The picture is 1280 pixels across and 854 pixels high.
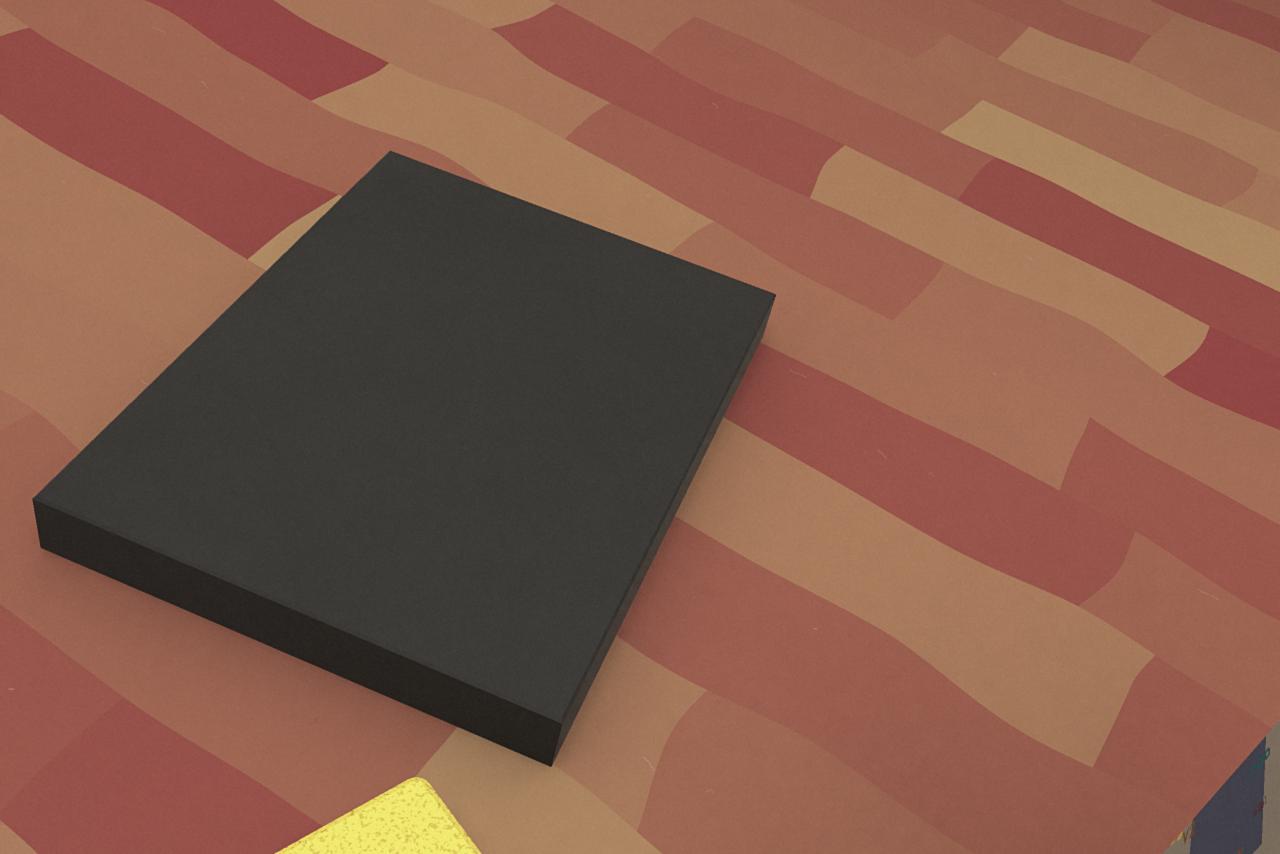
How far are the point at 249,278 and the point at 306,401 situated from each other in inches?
3.43

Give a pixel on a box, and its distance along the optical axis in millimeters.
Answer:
(424, 449), 396 millimeters

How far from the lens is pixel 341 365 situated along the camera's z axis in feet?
1.360

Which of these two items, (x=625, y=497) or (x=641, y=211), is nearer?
(x=625, y=497)

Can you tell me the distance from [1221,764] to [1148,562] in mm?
76

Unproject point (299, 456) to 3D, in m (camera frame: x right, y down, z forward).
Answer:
(-0.095, 0.008, 0.385)

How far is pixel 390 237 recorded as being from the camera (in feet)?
1.521

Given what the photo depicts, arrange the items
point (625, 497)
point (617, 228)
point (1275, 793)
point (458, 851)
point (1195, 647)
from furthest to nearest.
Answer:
point (617, 228), point (1195, 647), point (625, 497), point (458, 851), point (1275, 793)

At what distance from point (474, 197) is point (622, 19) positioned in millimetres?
203

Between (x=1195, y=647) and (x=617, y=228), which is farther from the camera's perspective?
(x=617, y=228)

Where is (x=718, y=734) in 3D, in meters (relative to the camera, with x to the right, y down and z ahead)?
(0.021, 0.082, 0.370)

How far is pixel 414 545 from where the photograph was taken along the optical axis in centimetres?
37.0

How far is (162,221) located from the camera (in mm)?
481

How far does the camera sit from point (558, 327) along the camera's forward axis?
446 mm

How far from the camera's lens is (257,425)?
15.37 inches

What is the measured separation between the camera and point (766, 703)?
38.0cm

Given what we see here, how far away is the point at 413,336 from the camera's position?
1.411 feet

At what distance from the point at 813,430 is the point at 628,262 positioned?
8.7cm
